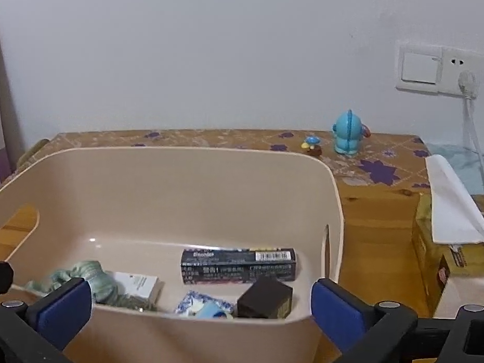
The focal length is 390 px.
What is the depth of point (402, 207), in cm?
46.6
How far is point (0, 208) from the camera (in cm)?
33.4
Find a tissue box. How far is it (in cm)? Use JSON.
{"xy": [457, 274], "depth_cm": 27.4}
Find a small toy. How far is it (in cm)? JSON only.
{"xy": [347, 131], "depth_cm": 58.2}
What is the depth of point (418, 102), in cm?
62.8
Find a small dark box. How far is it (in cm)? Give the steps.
Position in the image: (266, 298)
Edges: (240, 297), (291, 298)
Apparent size = sqrt((291 - 240)^2 + (298 - 297)^2) = 51 px
Actual size ≈ 4.4 cm
Distance from the camera = focal length * actual size / apparent size = 390 * 4.4 / 51 = 33.6 cm
